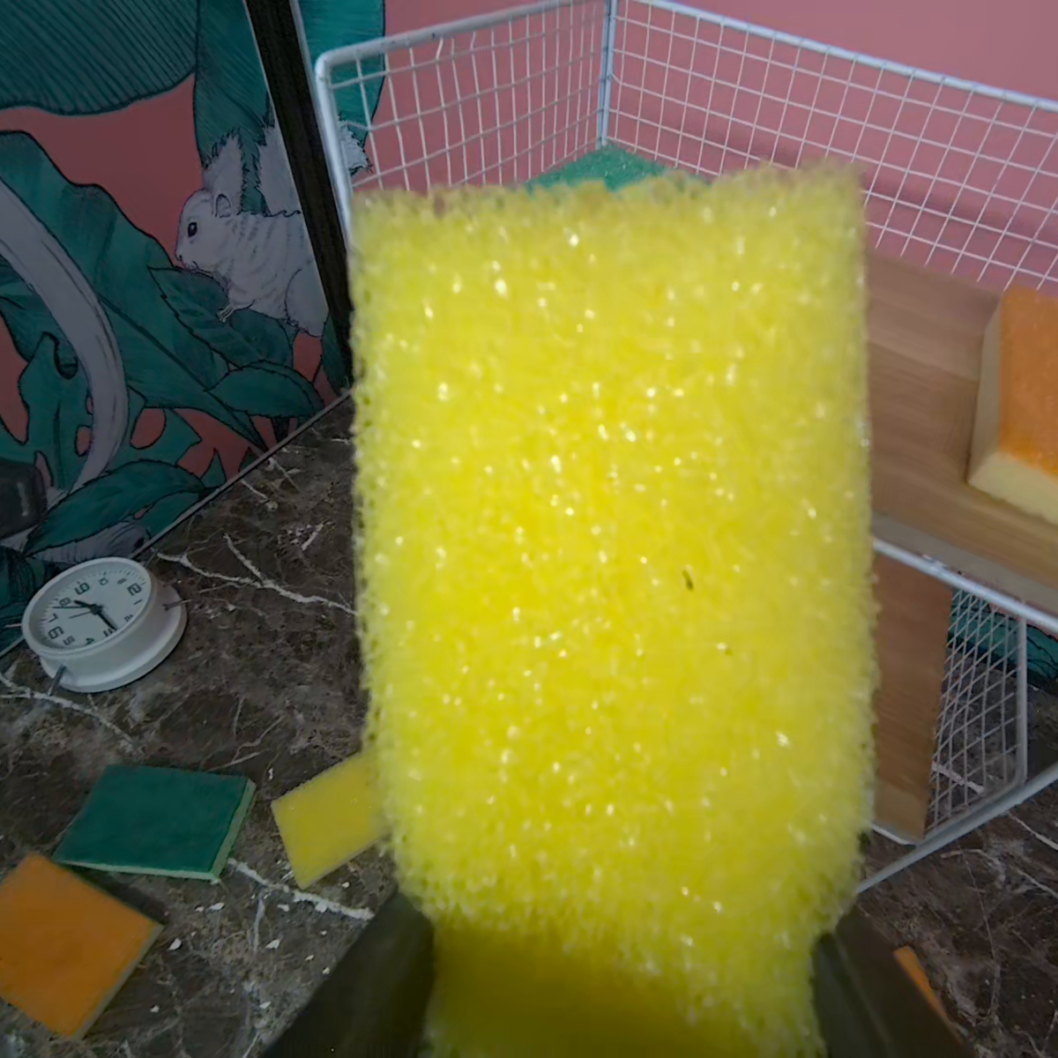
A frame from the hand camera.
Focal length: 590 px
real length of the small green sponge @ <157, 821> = 124 mm.
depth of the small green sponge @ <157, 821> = 468 mm.
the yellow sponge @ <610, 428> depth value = 78 mm.
